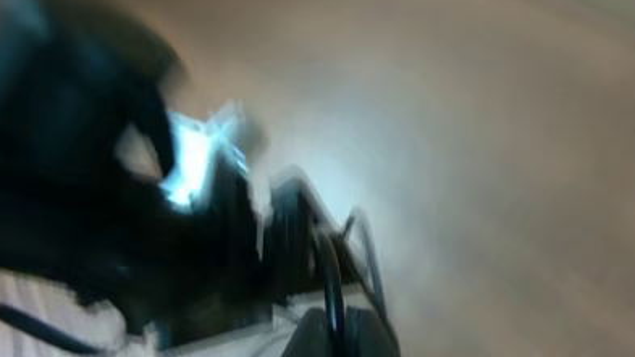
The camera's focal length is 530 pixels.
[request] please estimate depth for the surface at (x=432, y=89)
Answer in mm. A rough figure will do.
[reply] 519
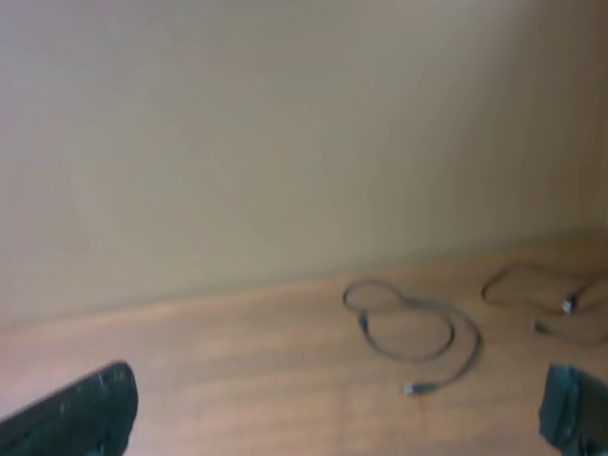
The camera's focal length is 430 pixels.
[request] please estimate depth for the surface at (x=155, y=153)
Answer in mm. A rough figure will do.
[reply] 765
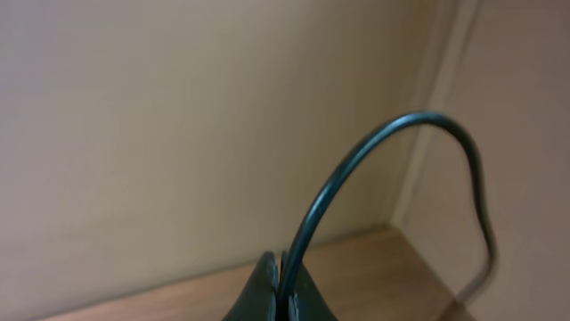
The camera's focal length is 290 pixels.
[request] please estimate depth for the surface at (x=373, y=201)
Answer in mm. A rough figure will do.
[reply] 578
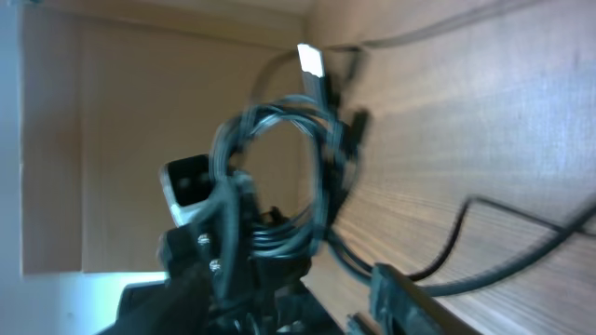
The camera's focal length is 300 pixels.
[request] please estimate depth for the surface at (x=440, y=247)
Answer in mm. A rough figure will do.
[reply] 362
